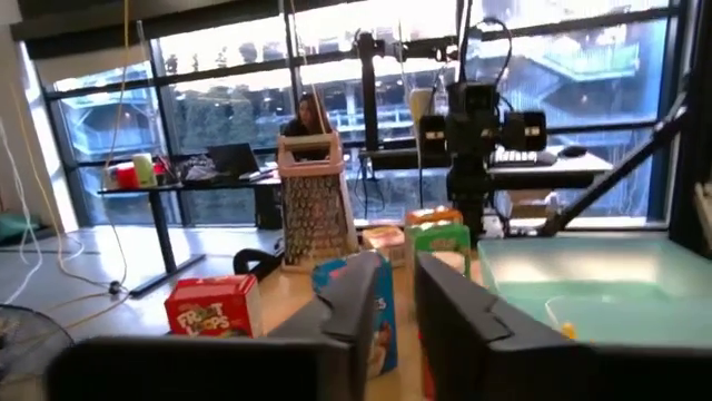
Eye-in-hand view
Q1. Say whether point (345, 33) is located less than 600 cm from the camera that shot this. Yes or no?
A1. Yes.

Q2. Estimate how far from the lens point (473, 91) is. Reply in plain English.
A2. Point (473, 91) lies at roughly 58 cm from the camera.

Q3. I'm wondering how far point (267, 84) is from point (150, 310). Reply in plain English.
A3. Between point (150, 310) and point (267, 84), the distance is 235 cm.

Q4. what is distance of point (251, 57) to the camera
Reply in plain English.
A4. Point (251, 57) lies at roughly 364 cm from the camera.

Q5. Depth check: is point (150, 310) in front of point (312, 31) from the camera's point of view? Yes or no?
A5. Yes.

